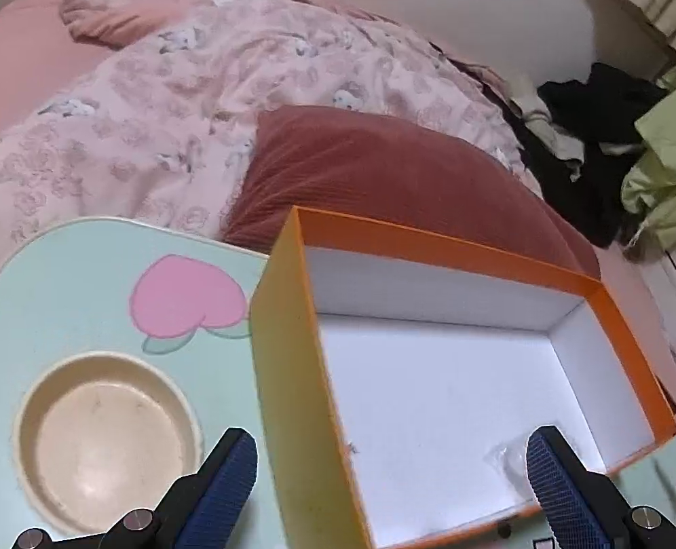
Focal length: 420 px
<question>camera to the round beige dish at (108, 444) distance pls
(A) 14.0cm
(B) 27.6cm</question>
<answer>(A) 14.0cm</answer>
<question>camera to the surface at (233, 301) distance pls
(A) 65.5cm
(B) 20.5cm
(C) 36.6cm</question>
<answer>(B) 20.5cm</answer>
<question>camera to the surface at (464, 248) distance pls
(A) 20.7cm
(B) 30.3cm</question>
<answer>(A) 20.7cm</answer>
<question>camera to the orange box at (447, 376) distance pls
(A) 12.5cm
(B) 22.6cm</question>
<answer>(B) 22.6cm</answer>
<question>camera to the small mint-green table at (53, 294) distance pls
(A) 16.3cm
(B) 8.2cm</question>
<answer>(A) 16.3cm</answer>
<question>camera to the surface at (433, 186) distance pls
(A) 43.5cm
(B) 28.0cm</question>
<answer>(B) 28.0cm</answer>
